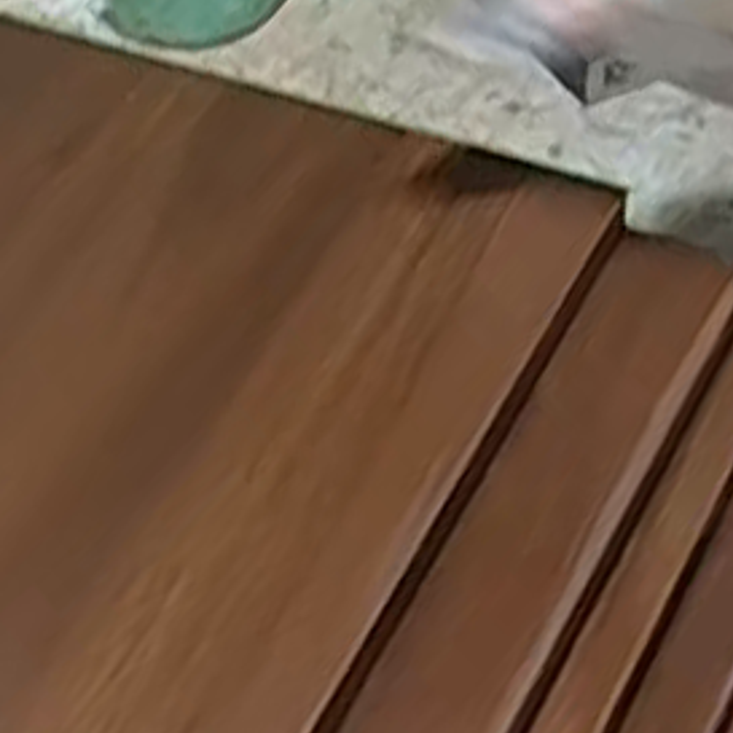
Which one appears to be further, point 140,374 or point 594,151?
point 594,151

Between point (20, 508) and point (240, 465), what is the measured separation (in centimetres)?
4.9

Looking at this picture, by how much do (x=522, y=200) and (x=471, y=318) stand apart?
48mm

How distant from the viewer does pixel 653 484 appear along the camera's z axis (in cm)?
41.2

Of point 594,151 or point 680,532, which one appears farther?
point 594,151

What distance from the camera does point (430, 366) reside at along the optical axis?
415mm

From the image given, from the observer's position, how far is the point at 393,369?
0.414m

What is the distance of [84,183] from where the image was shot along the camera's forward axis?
0.458 m

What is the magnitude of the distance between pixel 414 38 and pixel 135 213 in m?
0.313

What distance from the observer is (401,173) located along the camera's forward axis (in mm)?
466

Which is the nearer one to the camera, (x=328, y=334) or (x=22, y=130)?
(x=328, y=334)

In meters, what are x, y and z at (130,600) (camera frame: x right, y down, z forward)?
(-0.050, 0.050, 0.373)

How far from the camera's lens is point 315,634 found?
0.366 metres

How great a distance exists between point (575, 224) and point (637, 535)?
93 mm

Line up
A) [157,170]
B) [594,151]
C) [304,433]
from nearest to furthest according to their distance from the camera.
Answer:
[304,433] < [157,170] < [594,151]

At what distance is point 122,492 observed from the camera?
15.50 inches

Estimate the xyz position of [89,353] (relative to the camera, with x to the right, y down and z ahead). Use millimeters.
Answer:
(-67, -4, 420)

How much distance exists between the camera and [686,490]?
41.6 centimetres

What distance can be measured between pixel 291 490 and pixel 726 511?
0.376 ft

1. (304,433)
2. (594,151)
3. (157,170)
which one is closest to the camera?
(304,433)

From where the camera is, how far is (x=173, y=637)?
36.5cm

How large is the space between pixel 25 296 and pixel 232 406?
0.065m

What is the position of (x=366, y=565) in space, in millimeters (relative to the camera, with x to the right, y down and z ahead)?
(0, 44, 379)
